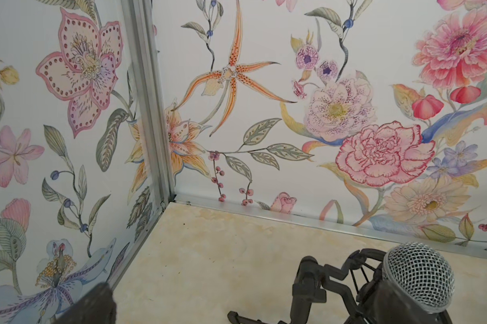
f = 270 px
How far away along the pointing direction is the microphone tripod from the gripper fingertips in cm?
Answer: 9.7 cm
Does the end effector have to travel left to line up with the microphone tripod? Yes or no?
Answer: no
